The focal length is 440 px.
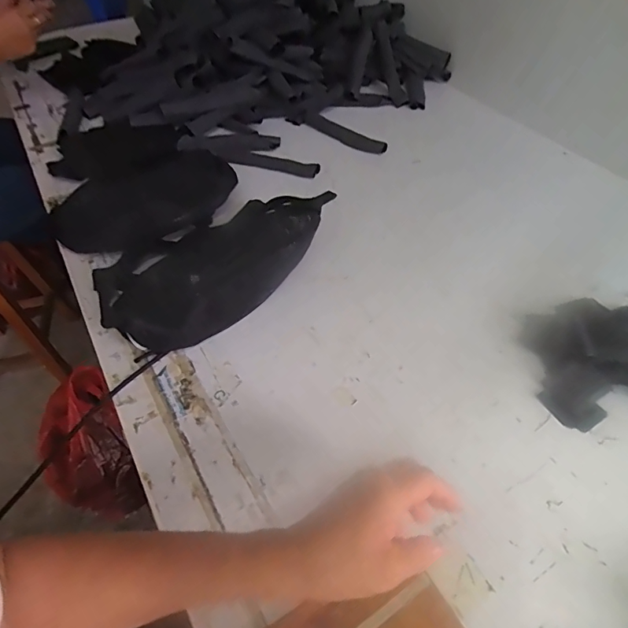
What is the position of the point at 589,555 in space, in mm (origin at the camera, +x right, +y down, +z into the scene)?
(245, 214, 394)

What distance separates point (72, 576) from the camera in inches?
11.21

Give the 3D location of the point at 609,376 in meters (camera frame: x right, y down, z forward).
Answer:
(0.326, 0.069, 0.491)

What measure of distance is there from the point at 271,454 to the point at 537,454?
10.71 inches

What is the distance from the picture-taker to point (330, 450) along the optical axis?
0.460 m

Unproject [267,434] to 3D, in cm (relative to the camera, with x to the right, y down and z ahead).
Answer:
(-4.9, 12.8, 47.2)

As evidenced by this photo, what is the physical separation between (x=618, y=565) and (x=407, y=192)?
588 mm

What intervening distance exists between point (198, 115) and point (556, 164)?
0.687m

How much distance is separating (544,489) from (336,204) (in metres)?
0.496

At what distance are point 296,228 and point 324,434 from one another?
261mm

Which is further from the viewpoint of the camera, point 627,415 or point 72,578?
point 627,415

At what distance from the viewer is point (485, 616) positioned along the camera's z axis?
14.35 inches

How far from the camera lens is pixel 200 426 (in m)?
0.481

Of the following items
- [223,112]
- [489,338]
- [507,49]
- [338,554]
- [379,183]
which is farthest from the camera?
[507,49]

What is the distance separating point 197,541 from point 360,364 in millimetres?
278

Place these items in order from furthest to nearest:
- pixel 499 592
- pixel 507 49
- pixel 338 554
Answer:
pixel 507 49
pixel 499 592
pixel 338 554

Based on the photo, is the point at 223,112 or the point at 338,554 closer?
the point at 338,554

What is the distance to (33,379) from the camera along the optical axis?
1520mm

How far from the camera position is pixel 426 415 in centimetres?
48.4

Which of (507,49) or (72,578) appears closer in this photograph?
(72,578)

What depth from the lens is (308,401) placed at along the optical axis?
49.5 centimetres

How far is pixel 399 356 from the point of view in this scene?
532mm

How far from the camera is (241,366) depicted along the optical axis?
0.526 metres
